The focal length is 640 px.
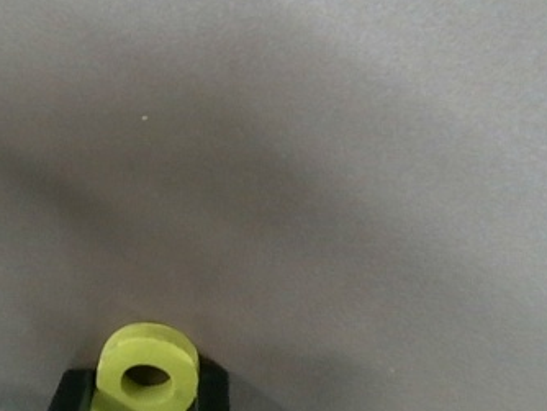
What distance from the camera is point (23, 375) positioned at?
0.491 ft

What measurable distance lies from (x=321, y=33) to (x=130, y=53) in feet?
0.13

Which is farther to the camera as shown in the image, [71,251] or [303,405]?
[303,405]

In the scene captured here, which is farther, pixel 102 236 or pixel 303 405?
pixel 303 405

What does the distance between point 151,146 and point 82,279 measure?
0.04 m

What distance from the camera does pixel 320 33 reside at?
0.434 feet

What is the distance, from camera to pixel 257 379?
0.519 feet

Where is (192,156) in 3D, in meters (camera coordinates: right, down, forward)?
(-0.018, -0.011, 0.137)

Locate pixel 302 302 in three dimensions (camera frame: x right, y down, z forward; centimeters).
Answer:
(0.6, 2.2, 15.3)

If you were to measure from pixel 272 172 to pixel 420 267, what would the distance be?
0.04 m

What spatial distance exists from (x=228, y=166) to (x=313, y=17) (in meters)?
0.04

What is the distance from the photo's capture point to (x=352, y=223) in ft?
0.48

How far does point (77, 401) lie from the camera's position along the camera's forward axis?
141mm

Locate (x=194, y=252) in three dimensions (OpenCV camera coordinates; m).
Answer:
(-0.018, 0.011, 0.145)

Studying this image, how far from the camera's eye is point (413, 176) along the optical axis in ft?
0.48

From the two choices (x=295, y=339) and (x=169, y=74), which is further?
(x=295, y=339)

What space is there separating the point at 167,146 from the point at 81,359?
57mm

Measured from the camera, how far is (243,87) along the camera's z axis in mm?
134

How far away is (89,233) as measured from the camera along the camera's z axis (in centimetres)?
14.0

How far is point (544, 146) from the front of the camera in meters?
0.15
